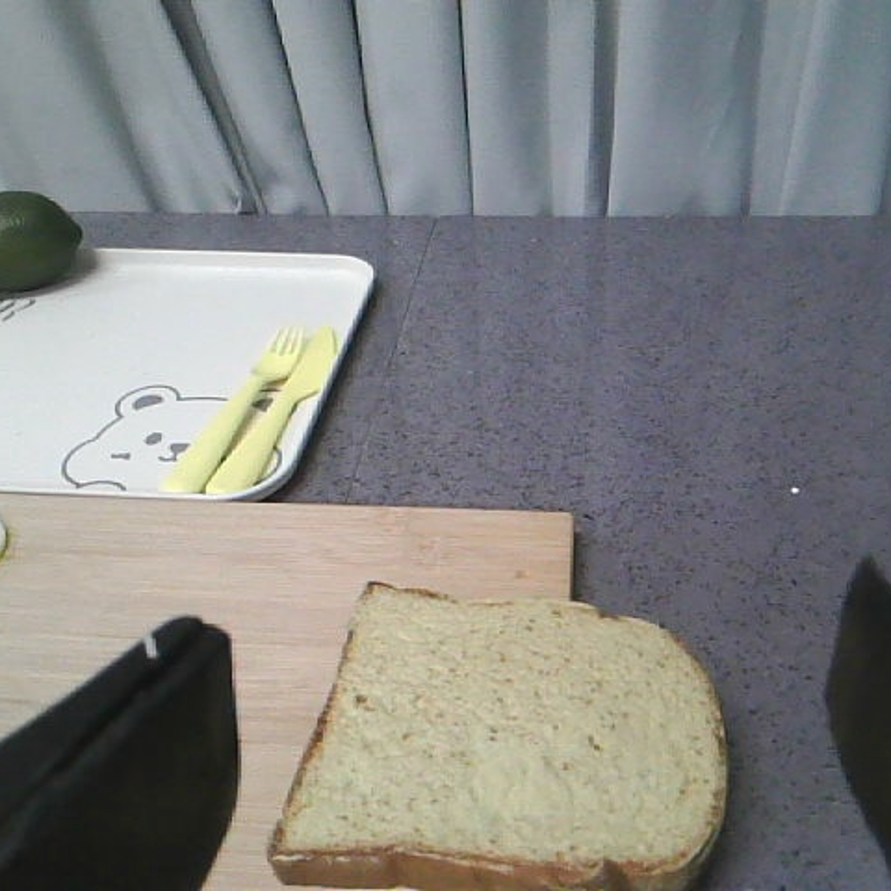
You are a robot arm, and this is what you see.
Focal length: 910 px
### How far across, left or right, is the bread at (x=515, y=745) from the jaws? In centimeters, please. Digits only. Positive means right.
-0.2

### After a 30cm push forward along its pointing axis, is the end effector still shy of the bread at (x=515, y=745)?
No

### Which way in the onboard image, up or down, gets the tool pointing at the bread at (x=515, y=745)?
down

